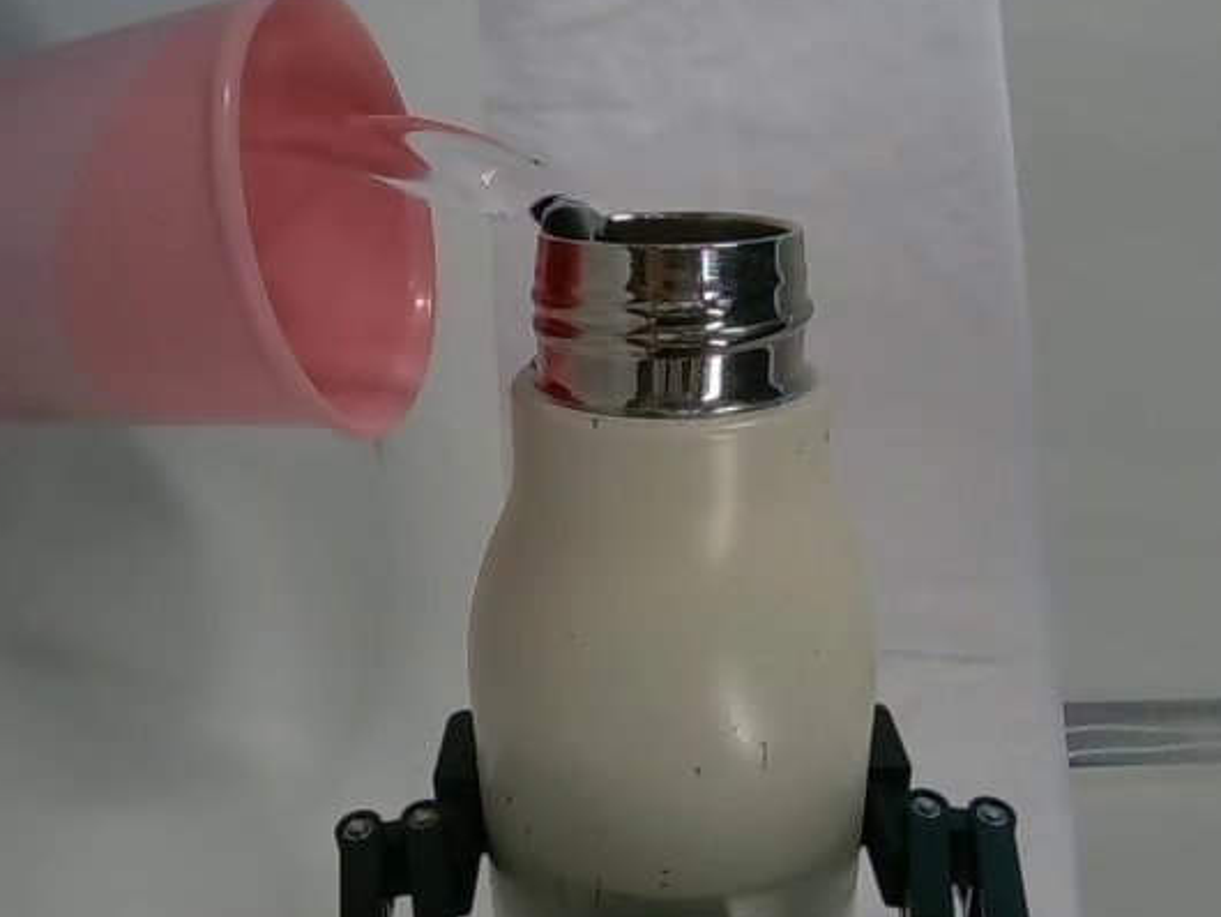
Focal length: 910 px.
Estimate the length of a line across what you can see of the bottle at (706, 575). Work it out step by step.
Physical size ≈ 6.0 cm
Opposite edges: (479, 589), (858, 566)
Size in pixels = √((858 − 479)² + (589 − 566)²) = 380 px
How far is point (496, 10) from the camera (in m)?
0.58
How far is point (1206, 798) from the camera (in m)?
0.73
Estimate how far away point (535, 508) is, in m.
0.14
